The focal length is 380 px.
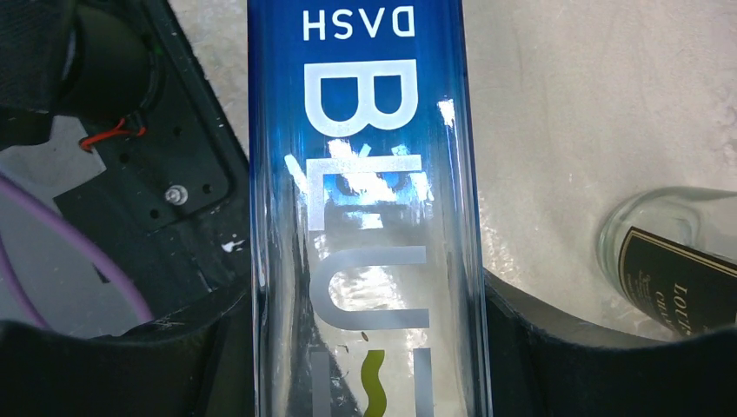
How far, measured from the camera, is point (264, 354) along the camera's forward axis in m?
0.094

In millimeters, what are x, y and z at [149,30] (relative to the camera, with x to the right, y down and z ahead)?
(-138, -111, 227)

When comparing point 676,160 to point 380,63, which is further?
point 676,160

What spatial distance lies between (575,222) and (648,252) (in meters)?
0.054

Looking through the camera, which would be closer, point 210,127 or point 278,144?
point 278,144

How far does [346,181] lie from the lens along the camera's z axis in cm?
9.5

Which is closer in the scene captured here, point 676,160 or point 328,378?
point 328,378

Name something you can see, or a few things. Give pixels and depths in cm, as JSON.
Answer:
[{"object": "bottle", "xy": [365, 217], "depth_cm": 9.4}]

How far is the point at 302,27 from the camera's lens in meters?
0.098

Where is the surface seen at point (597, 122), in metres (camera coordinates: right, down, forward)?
(0.142, -0.059, 0.240)

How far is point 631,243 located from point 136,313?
12.67 inches

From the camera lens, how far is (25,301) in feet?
0.865

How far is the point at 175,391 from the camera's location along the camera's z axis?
0.076 meters

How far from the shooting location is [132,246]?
25.5cm

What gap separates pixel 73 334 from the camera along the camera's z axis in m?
0.267

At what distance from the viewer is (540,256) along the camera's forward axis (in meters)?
0.256

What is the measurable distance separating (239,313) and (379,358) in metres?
0.038
